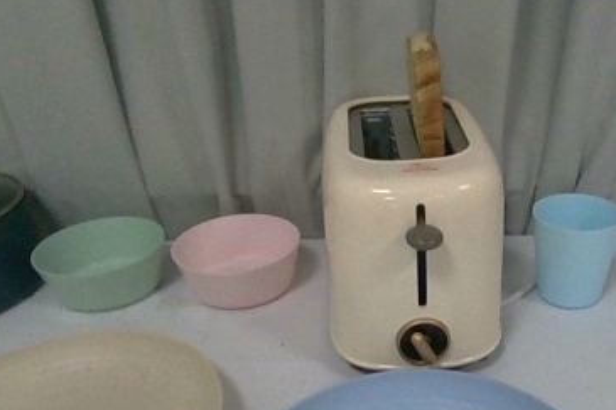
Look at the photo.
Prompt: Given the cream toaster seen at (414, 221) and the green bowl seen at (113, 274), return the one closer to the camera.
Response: the cream toaster

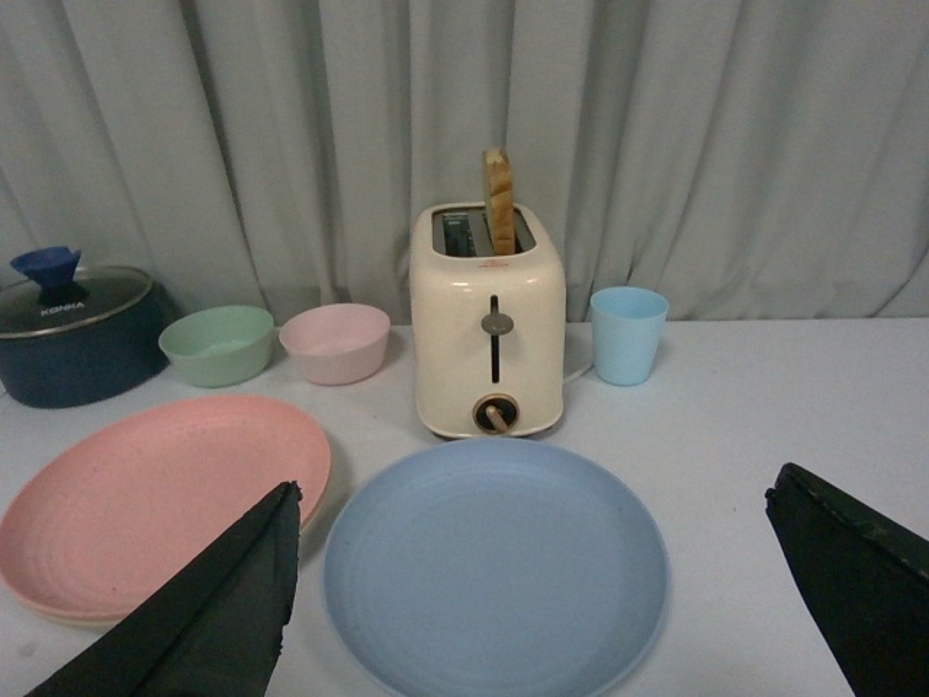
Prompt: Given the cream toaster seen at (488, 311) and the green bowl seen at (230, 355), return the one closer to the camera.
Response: the cream toaster

